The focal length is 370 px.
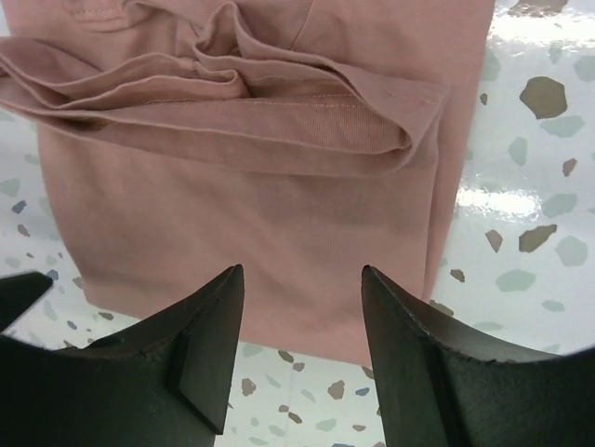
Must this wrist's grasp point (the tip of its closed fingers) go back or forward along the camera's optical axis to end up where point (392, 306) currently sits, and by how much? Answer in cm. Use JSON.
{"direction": "back", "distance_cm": 5.1}

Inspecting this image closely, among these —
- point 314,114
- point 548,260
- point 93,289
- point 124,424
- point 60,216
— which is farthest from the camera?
point 93,289

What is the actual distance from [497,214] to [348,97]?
10.5 centimetres

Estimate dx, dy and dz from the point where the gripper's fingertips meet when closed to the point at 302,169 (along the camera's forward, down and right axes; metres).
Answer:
(0.010, -0.044, 0.000)

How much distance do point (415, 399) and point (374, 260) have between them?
119 mm

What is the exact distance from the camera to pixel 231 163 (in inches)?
6.48

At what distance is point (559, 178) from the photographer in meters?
0.17

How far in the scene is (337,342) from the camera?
217mm

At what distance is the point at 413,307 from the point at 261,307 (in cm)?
13.8

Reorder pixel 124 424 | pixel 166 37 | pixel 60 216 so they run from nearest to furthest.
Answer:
pixel 124 424 → pixel 166 37 → pixel 60 216

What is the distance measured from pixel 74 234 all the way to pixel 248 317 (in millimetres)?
124

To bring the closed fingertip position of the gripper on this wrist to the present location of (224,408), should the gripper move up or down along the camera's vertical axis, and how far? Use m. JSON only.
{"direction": "down", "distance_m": 0.038}

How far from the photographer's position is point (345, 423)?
284 mm

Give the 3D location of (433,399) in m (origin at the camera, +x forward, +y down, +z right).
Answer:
(0.066, 0.031, 0.023)

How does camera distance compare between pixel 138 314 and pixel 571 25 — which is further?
pixel 138 314

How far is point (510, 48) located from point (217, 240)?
0.17 meters

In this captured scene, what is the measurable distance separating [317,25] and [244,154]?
62 millimetres

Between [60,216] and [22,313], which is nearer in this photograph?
[22,313]

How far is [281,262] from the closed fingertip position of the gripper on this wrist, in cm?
5.5

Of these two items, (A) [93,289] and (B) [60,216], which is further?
(A) [93,289]

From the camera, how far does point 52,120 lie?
0.562ft

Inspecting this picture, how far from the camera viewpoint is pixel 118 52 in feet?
0.60

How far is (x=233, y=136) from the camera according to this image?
158mm

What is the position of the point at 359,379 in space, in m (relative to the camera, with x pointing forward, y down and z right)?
(0.261, 0.107, 0.039)

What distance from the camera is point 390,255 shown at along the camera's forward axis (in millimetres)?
190

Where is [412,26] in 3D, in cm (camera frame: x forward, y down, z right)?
(14.5, -8.1, 4.3)

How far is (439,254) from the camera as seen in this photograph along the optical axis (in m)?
0.19
